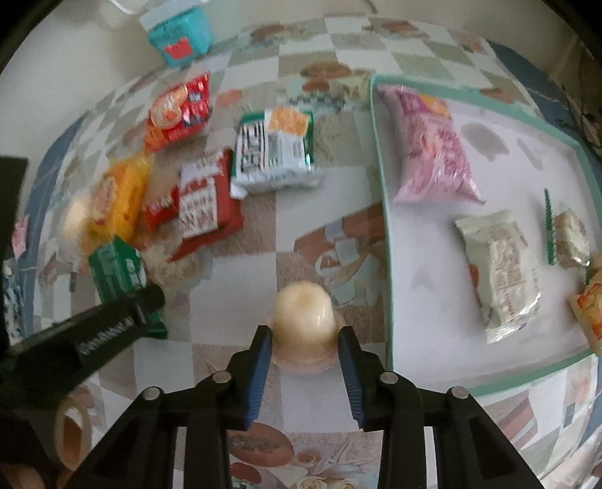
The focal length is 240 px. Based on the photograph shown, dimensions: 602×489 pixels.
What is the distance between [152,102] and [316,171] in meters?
0.28

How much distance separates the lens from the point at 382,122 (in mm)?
170

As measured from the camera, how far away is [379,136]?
167 mm

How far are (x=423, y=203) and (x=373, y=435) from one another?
0.16m

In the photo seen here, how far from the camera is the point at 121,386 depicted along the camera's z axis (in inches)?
5.71

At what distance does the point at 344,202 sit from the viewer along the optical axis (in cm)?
16.0

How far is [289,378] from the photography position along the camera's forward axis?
0.439ft

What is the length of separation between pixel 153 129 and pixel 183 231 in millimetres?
126

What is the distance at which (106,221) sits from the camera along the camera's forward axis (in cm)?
14.8

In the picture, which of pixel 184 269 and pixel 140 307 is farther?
pixel 184 269

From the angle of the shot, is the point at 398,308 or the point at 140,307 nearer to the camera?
the point at 140,307

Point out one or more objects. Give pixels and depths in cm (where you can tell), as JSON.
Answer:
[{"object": "green-rimmed tray", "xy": [428, 267], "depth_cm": 13.8}, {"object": "teal box", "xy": [181, 36]}, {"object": "white packet", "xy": [501, 275], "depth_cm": 11.1}, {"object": "pink bag", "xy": [435, 146], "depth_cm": 12.3}, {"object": "tape roll", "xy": [71, 431]}, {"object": "orange packet", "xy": [595, 306]}]

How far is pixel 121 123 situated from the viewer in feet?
0.82

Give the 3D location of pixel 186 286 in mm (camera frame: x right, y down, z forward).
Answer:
(-84, 29, 161)

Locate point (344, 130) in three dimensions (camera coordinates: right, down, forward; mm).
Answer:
(35, -93, 178)

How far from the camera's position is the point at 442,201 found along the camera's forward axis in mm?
135

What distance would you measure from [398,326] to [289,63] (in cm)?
28.1
